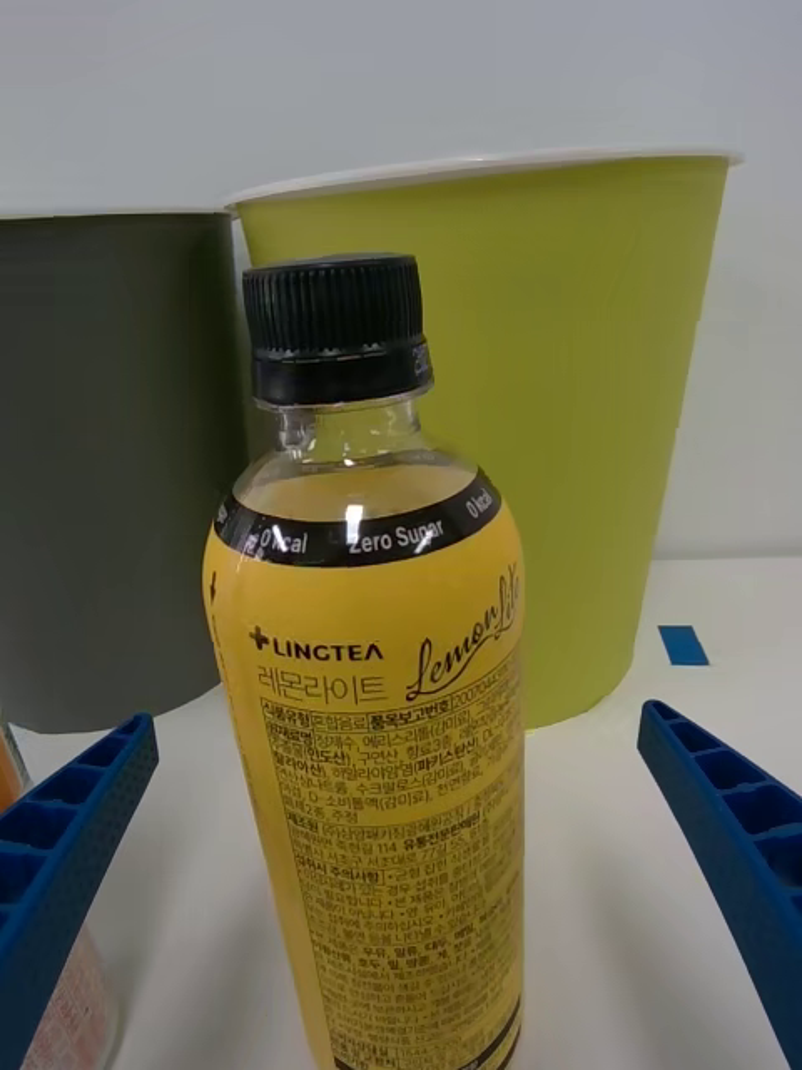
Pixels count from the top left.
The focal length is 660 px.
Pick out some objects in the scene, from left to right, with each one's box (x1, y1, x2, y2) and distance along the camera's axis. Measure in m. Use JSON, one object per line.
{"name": "dark gray bin", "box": [0, 214, 246, 732], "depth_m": 0.267}
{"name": "yellow plastic bottle", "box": [204, 254, 523, 1070], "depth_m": 0.102}
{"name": "blue tape piece", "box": [658, 625, 710, 665], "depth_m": 0.352}

